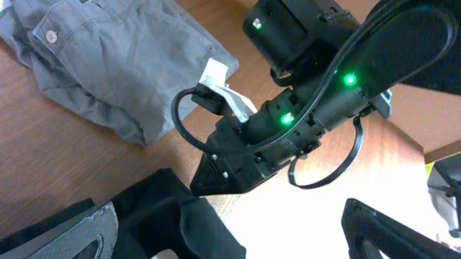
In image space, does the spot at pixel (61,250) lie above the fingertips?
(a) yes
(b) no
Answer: b
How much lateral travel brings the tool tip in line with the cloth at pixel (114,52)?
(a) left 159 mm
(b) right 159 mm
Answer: a
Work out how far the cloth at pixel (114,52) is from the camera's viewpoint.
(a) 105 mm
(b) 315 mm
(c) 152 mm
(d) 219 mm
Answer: b
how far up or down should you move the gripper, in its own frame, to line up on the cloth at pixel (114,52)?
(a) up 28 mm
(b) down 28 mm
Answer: a
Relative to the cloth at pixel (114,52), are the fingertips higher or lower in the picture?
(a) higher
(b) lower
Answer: b
